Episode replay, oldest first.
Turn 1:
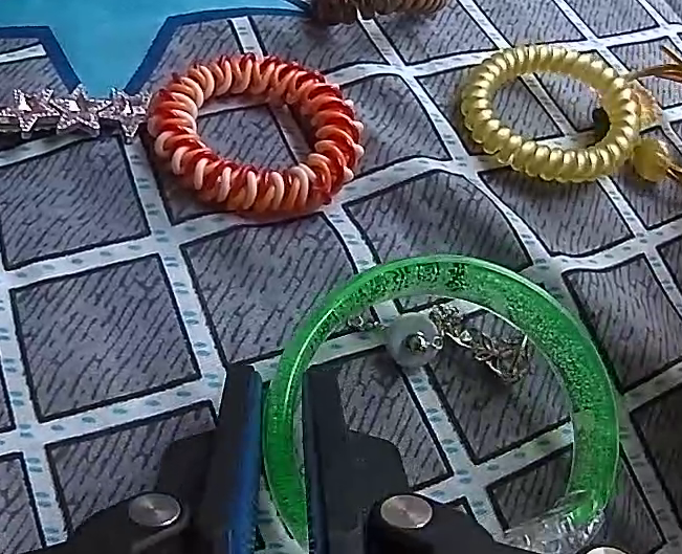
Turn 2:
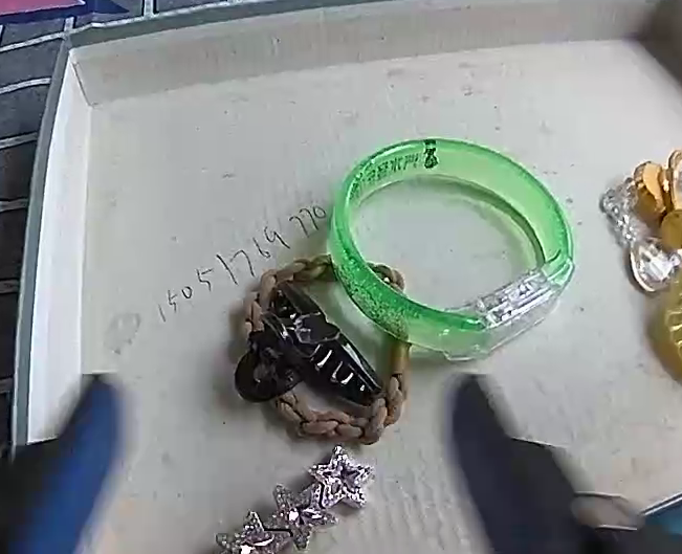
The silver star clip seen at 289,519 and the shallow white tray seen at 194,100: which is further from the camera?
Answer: shallow white tray
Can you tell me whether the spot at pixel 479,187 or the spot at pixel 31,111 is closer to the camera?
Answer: spot at pixel 479,187
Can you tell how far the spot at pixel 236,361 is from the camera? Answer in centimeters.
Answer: 18
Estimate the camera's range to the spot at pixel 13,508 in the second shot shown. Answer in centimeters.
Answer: 8
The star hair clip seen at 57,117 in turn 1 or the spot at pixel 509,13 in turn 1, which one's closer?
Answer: star hair clip seen at 57,117 in turn 1
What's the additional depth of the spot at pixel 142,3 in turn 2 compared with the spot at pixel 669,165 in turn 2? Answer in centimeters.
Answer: 9
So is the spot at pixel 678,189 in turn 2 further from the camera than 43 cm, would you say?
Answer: No.
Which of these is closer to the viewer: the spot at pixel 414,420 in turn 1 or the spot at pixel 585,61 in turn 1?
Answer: spot at pixel 414,420 in turn 1
